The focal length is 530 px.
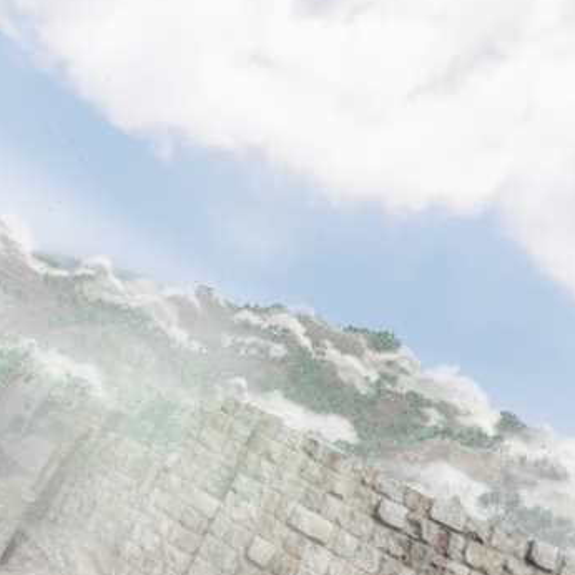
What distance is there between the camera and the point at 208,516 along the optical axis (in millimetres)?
9754

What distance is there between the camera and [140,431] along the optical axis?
231ft

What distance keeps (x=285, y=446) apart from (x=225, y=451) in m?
1.17

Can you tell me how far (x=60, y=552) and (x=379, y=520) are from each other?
44.9 feet

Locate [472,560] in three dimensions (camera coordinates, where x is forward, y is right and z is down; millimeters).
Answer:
(9066, 2929, 4472)

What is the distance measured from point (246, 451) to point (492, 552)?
14.7 ft

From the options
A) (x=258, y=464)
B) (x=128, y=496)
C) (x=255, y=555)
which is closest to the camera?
(x=255, y=555)

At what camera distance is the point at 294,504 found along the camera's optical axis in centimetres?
995

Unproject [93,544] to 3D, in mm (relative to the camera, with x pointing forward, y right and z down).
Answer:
(19702, -7510, 9859)

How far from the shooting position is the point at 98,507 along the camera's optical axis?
809 inches

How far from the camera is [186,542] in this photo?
9670 mm

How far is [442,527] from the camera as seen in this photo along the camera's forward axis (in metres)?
9.37

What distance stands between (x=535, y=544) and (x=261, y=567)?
4506mm

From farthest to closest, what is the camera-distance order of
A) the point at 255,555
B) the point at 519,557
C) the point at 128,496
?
the point at 128,496 > the point at 255,555 > the point at 519,557

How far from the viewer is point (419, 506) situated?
9580 mm

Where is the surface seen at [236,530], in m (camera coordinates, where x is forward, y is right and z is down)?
(9.91, -1.02, 4.57)

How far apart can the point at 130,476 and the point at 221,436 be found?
13050 millimetres

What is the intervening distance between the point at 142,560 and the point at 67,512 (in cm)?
1324

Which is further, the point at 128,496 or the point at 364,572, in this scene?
the point at 128,496

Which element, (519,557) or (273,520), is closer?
(519,557)

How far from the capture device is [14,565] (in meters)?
16.3

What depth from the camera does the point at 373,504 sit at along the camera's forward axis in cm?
973

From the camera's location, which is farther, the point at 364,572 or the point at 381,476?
the point at 381,476
